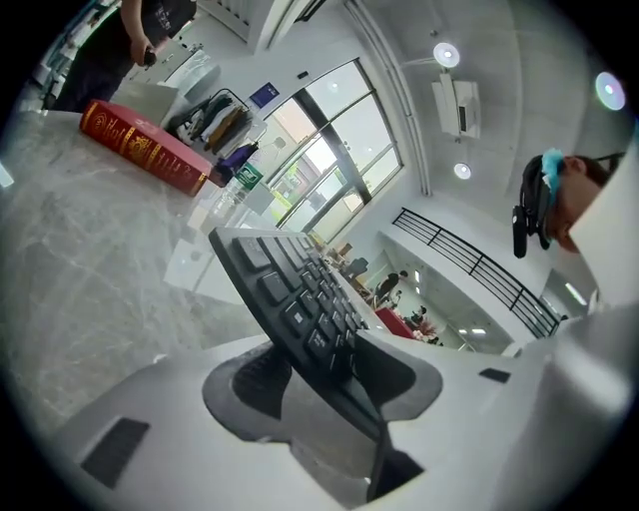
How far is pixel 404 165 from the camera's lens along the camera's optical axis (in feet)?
13.421

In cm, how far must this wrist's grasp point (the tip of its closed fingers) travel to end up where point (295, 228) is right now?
379.8

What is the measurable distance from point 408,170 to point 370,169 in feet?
4.647

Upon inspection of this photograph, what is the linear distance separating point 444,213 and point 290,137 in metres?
4.929

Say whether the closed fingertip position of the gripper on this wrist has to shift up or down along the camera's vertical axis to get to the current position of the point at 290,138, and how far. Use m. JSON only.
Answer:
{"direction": "up", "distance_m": 2.457}

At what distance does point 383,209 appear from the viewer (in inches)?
176.16

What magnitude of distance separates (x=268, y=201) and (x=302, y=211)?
3.770ft

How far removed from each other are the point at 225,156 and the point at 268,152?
88.58 inches

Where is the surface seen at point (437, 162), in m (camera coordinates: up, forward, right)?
(3.069, 3.656, 3.784)

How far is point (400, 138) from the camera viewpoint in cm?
336.7

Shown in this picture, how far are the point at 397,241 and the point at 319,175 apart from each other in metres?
3.113

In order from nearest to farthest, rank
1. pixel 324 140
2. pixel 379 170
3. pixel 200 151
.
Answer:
pixel 200 151
pixel 324 140
pixel 379 170

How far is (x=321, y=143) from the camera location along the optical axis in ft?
9.636

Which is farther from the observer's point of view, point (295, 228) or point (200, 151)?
point (295, 228)

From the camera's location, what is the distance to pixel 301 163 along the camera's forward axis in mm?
3004

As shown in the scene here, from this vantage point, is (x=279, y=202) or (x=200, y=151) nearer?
(x=200, y=151)

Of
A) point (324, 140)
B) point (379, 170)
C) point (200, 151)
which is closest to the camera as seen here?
point (200, 151)

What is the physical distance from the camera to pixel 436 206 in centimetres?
419.9

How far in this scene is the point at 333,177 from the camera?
3.547m

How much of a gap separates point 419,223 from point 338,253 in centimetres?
290.4

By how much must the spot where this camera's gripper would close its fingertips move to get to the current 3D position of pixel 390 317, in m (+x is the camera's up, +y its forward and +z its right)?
(-0.542, 1.224, 0.677)

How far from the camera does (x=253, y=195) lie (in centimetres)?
243.4

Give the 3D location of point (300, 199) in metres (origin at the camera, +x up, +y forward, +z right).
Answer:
(1.382, 3.439, -0.489)

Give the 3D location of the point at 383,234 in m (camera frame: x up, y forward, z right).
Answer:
(0.788, 4.915, 2.173)

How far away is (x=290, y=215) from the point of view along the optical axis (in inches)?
137.11

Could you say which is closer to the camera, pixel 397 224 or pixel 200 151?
pixel 200 151

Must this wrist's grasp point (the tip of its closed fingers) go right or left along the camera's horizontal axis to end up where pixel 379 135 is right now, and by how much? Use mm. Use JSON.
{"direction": "right", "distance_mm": 1636}
